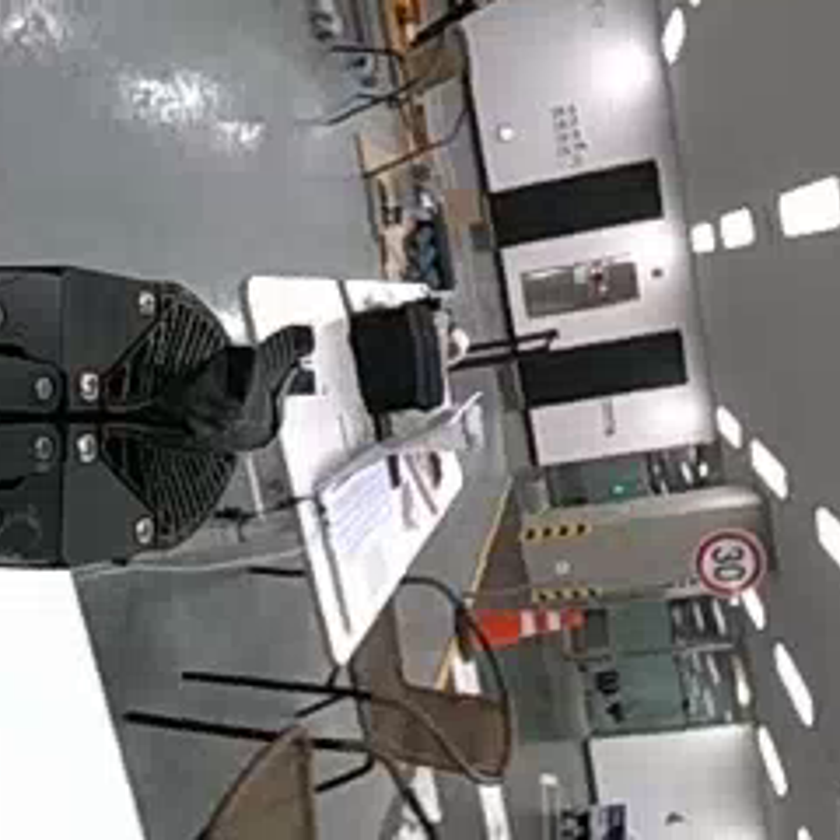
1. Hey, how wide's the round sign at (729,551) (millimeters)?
around 442 mm
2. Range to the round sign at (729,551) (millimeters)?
around 5088 mm
